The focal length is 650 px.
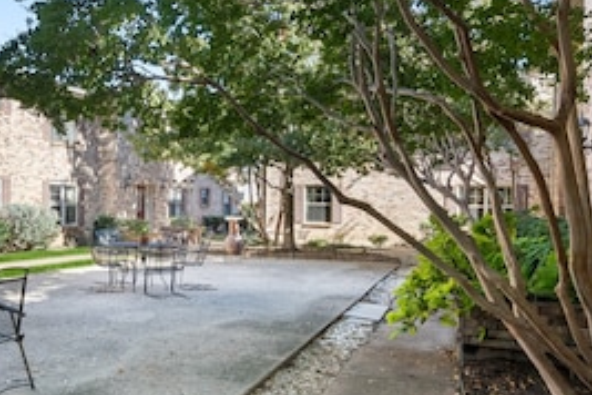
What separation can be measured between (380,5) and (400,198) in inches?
726

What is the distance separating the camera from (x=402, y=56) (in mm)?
7945

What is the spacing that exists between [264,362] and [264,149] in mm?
11735

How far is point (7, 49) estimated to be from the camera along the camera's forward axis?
6.09m

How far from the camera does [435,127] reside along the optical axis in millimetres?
9168

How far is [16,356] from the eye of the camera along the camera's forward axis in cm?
608

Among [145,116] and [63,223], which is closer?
[145,116]

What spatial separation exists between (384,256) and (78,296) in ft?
39.2

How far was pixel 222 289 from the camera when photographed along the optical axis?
11.9m

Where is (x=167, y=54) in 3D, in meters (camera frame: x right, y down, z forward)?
(-1.25, -1.38, 6.14)

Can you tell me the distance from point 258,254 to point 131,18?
1476cm

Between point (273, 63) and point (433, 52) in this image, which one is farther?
point (273, 63)

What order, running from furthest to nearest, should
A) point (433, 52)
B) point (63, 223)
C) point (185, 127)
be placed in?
point (63, 223) > point (185, 127) > point (433, 52)

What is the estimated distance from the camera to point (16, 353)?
6185 millimetres

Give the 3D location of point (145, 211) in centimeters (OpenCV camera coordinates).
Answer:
(-587, 54, 2438)

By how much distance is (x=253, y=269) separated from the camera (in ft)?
52.2

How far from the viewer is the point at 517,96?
25.6 ft

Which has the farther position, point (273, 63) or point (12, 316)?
point (273, 63)

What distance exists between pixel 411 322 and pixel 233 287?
594 cm

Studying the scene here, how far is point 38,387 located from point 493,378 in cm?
413

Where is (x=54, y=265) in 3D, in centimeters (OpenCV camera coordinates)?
(-544, 152, 1374)

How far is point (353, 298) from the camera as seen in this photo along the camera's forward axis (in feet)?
38.2

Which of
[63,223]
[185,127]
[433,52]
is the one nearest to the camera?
[433,52]
